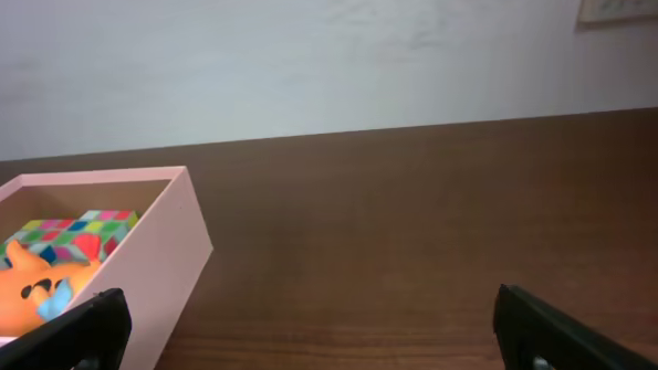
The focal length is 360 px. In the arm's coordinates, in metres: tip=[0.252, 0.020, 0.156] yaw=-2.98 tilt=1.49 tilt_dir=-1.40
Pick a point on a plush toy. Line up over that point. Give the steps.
Plush toy: pixel (16, 297)
Spot straight below the gripper: below the image
Error right in the image: about -0.234 m
Error up in the image: about 0.124 m
Image right, in the arm's axes = (cos(yaw), sin(yaw)) = (cos(-2.98), sin(-2.98)) = (-0.987, -0.161)
Image up, in the arm's axes = (-sin(yaw), cos(yaw)) = (0.161, -0.987)
Move = error right * image right + error up * image up = -0.234 * (-0.987, -0.161) + 0.124 * (0.161, -0.987) = (0.251, -0.085) m
New position = tip + move = (0.252, 0.020) + (0.251, -0.085) = (0.503, -0.065) m
Distance to move = sqrt(0.251^2 + (-0.085)^2) = 0.265 m
Lined up to begin with (within 0.02 m)? 0.265 >= 0.02, so no
